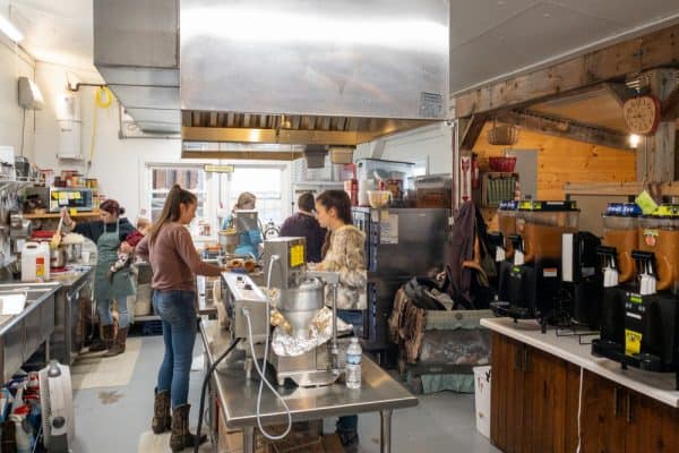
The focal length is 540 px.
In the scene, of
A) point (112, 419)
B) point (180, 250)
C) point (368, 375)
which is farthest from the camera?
point (112, 419)

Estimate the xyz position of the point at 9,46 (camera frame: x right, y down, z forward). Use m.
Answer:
(-3.37, -1.83, 5.57)

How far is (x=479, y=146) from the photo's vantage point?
6.13m

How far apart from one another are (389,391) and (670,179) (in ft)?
8.62

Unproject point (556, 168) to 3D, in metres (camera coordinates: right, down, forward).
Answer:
(2.83, -0.76, 7.11)

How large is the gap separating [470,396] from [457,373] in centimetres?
21

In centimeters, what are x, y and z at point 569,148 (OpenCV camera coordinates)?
(305, -103, 722)

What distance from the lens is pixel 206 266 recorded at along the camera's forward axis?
3.35 meters

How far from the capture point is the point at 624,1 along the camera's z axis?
3.13m

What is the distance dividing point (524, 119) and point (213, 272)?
436 centimetres

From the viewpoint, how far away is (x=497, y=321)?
3.44 meters

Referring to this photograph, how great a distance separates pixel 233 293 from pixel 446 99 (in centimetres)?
117

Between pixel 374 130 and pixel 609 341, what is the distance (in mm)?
1360

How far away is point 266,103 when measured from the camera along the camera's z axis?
1.75m

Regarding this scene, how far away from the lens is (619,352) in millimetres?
2246

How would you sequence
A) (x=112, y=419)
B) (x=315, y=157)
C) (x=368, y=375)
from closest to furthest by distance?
(x=368, y=375) → (x=315, y=157) → (x=112, y=419)

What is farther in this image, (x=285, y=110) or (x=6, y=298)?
(x=6, y=298)

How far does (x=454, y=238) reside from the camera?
4.76m

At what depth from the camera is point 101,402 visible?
425 centimetres

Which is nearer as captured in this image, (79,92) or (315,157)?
(315,157)

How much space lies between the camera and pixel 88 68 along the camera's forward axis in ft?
22.2

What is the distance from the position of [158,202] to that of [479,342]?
512 cm

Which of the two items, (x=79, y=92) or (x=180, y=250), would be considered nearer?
(x=180, y=250)
